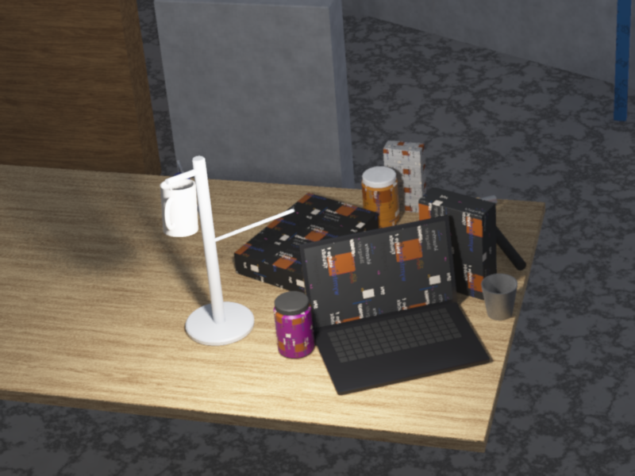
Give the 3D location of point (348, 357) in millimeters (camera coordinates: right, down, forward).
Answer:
(65, 248, 3239)

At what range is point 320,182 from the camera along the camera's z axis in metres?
5.02

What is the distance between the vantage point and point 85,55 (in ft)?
17.70

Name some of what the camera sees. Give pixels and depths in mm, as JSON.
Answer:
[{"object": "mug", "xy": [179, 208], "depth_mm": 3141}]

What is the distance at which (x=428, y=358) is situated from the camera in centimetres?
321.9

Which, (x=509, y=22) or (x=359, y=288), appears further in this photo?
(x=509, y=22)

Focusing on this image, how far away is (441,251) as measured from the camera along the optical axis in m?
3.33

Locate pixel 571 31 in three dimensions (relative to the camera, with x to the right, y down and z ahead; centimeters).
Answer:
(99.3, -81.0, 611.9)

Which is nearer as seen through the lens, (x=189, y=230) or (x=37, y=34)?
(x=189, y=230)

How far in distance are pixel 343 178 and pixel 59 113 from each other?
3.817 feet

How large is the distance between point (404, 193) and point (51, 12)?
2082mm

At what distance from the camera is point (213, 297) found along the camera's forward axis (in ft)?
10.94

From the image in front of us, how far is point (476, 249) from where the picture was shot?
3.33 metres

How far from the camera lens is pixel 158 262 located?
142.48 inches

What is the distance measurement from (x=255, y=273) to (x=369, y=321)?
323 millimetres

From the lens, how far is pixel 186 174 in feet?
10.31

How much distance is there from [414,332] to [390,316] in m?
0.08

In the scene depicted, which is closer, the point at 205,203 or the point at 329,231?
the point at 205,203
